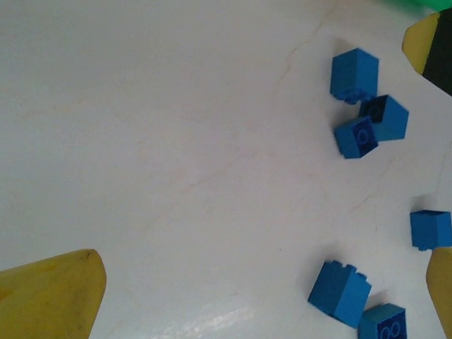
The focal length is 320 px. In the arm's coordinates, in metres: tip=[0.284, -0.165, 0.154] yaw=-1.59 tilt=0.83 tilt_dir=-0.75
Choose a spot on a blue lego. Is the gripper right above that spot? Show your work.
Blue lego: at (340, 290)
Going straight down, the gripper lands at: (138, 224)
Gap right in the image ≈ 0.153 m
Gap up in the image ≈ -0.062 m
Image right, in the arm's axes = (cos(yaw), sin(yaw)) = (cos(-1.59), sin(-1.59)) = (-0.019, -1.000)
Image up, in the arm's axes = (-sin(yaw), cos(yaw)) = (1.000, -0.019)
Move = gap right × image right + gap up × image up = 0.153 × (-0.019, -1.000) + (-0.062) × (1.000, -0.019) = (-0.065, -0.152) m
Goal = tip + move = (0.284, -0.165) + (-0.065, -0.152) = (0.219, -0.317) m
Distance to move = √((-0.065)² + (-0.152)²) = 0.165 m
Lined up (within 0.02 m)? 0.165 ≥ 0.02, so no
